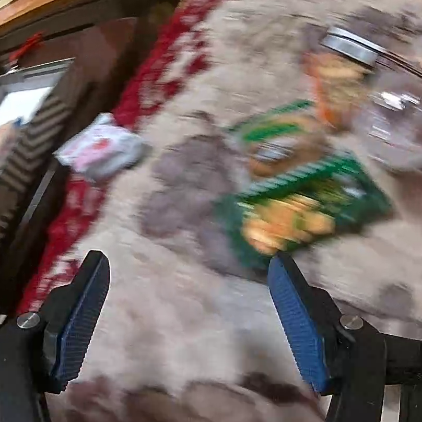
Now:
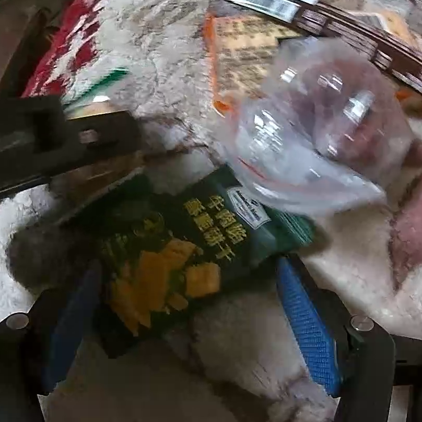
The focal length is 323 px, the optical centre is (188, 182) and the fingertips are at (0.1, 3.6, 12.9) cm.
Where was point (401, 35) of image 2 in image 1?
out of view
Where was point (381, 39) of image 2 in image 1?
out of view
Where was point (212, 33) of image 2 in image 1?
[311, 63]
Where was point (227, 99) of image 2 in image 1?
[331, 108]
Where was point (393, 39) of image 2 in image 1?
out of view
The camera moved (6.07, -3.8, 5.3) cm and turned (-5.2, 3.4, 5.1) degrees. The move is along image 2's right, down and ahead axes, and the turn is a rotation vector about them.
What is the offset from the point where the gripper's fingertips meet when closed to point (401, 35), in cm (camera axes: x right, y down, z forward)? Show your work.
Same point in image 1: out of view, so can't triangulate
Estimated depth ≈ 12.7 cm
Right of the camera ≈ 11.1 cm
Down from the camera ≈ -7.6 cm
Offset = (right, down, depth) - fingertips = (11.1, -7.6, 12.7) - (0.1, 3.6, 12.9) = (11.0, -11.2, -0.2) cm
Between the fingers? no
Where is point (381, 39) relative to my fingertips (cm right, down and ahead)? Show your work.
Same point in image 1: out of view, so can't triangulate
Estimated depth ≈ 11.6 cm
Right of the camera ≈ 8.8 cm
Down from the camera ≈ -6.5 cm
Offset = (right, down, depth) - fingertips = (8.8, -6.5, 11.6) - (0.1, 3.6, 12.9) = (8.7, -10.1, -1.3) cm
Between the fingers? no
